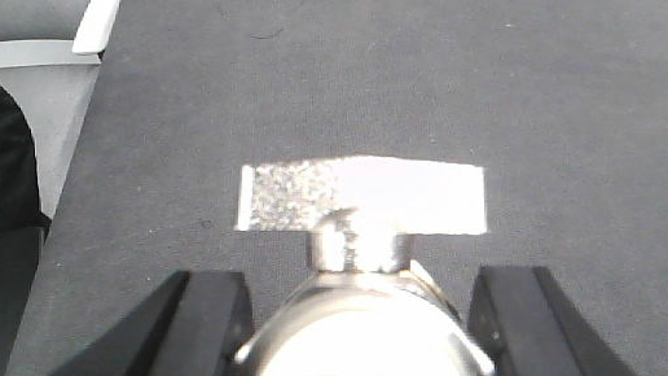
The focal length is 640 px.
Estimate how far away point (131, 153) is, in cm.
59.9
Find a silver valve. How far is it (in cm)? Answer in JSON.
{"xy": [357, 232], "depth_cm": 11.9}
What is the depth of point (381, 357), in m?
0.09
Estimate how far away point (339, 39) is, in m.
0.69
